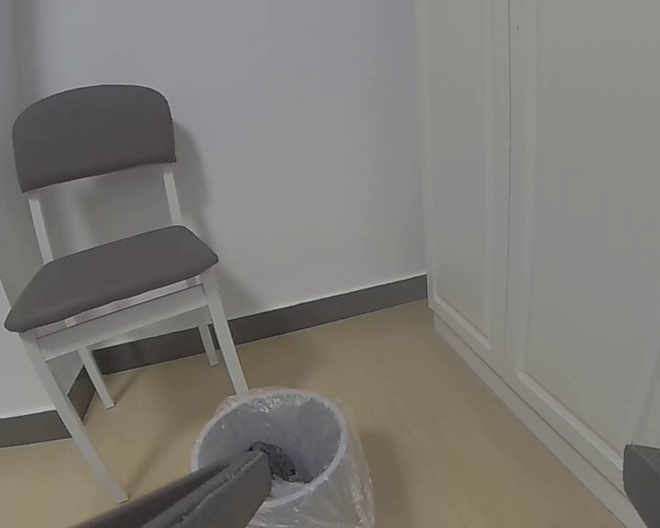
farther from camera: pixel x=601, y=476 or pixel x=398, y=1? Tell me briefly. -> That would be pixel x=398, y=1.
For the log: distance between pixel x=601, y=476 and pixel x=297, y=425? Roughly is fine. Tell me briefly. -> Somewhere around 21 inches.
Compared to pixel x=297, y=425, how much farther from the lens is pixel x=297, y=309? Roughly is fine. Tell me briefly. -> 26 inches more distance.
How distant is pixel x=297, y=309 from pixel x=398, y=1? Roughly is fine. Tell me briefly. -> They're about 40 inches apart.
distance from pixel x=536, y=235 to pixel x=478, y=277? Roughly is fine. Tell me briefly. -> It's about 10 inches.
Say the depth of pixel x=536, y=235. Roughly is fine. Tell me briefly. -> I'd say 23 inches.
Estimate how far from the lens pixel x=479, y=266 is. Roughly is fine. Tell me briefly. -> Pixel x=479, y=266 sits about 31 inches away.
